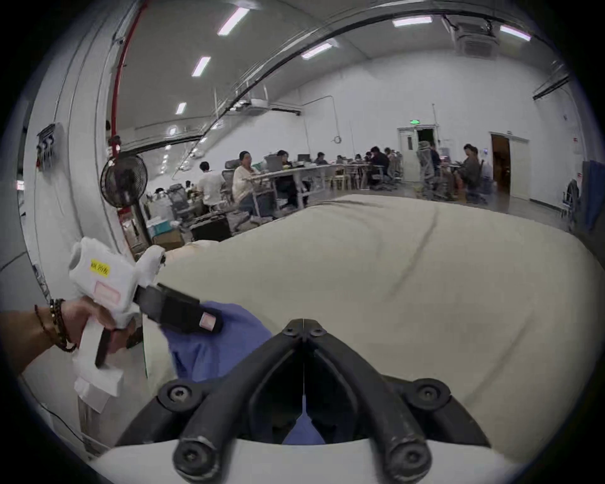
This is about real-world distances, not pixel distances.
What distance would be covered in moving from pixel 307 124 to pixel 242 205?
24.806ft

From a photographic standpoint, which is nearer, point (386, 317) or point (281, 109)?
point (386, 317)

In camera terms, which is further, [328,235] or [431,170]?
[431,170]

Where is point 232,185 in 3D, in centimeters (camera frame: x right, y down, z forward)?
(-101.5, -82.0, 239.7)

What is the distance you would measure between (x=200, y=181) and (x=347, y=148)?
249.26 inches

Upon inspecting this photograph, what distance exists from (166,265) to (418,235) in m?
0.977

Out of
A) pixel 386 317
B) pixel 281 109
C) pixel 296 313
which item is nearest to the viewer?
pixel 386 317

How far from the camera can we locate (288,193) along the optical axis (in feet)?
9.027

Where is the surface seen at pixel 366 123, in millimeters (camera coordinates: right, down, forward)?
(2564, -4709, 5845)

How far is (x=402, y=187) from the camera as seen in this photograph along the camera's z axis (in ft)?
15.226

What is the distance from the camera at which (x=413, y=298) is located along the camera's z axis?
288mm

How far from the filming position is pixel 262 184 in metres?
2.327

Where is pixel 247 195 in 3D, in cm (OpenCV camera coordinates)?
(-75.3, -63.8, 232.5)

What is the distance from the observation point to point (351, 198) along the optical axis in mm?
1165

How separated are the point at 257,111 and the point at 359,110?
400.6 centimetres

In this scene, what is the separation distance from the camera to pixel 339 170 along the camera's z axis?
5038 mm

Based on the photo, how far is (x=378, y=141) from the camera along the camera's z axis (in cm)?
589.8

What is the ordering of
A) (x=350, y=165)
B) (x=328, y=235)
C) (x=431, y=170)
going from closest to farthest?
(x=328, y=235)
(x=431, y=170)
(x=350, y=165)

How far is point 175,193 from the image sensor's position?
351.2cm

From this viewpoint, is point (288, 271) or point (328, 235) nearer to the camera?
point (288, 271)

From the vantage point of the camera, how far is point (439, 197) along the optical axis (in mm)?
2964

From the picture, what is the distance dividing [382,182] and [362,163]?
2.500 ft

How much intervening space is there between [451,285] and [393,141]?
719.3cm
